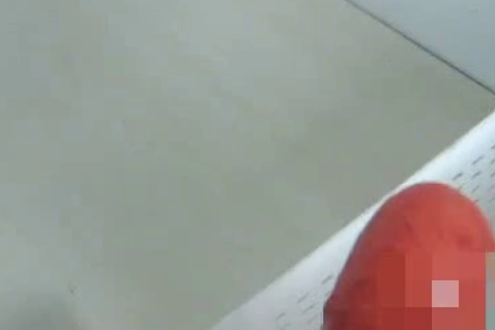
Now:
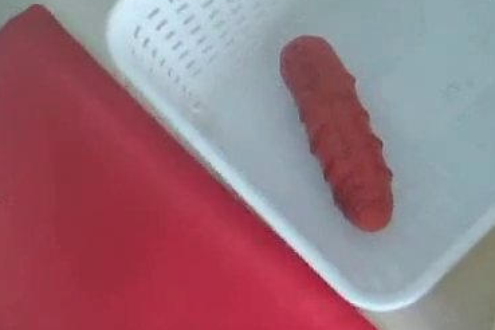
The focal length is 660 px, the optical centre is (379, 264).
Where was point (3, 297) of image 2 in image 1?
out of view
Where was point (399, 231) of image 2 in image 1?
out of view
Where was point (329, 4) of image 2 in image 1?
out of view
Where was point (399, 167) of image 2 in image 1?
out of view
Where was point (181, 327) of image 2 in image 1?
out of view
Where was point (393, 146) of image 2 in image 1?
out of view
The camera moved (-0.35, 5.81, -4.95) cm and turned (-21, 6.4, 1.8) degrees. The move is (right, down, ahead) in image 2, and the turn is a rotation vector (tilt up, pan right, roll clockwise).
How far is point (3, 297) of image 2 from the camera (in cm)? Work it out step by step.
Match in image 1: out of view, so can't triangulate
Estimated depth ≈ 29.1 cm
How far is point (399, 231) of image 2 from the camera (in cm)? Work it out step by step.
Match in image 1: out of view, so can't triangulate
Estimated depth ≈ 30.2 cm
